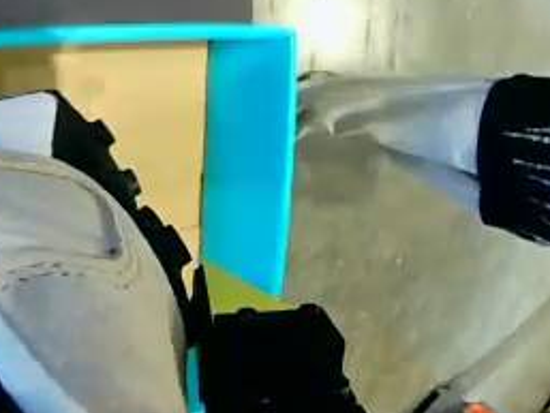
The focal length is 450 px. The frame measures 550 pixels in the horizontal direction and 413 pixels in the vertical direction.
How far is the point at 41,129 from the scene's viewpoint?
11.2 cm

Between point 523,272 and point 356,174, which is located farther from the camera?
point 523,272

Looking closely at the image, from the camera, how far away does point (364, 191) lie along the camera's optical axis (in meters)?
1.840

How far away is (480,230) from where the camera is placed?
2582mm

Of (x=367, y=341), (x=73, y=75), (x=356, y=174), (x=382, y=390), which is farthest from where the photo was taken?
(x=382, y=390)

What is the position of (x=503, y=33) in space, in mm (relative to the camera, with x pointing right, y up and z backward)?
(1288, 823, -2093)

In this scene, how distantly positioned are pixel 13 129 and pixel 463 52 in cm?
216.2

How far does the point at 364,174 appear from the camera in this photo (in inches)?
70.92

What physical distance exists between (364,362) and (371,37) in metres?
1.706

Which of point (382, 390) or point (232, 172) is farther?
point (382, 390)

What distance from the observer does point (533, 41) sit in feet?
7.646

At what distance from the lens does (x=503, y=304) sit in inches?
132.05

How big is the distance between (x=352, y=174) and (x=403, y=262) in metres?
0.691

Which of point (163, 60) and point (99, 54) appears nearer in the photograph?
point (99, 54)

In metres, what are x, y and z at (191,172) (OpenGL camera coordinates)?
(-0.087, 0.035, -0.465)

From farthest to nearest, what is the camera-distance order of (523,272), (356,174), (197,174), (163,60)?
(523,272) > (356,174) > (197,174) > (163,60)

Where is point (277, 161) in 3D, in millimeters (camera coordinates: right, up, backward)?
(2, 36, -365)

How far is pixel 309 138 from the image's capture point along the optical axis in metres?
1.578

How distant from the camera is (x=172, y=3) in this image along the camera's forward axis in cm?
39.3

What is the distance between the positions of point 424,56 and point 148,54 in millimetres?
1645

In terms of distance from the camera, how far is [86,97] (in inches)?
14.84

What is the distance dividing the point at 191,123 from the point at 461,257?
8.125ft

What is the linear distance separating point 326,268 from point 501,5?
5.275 feet
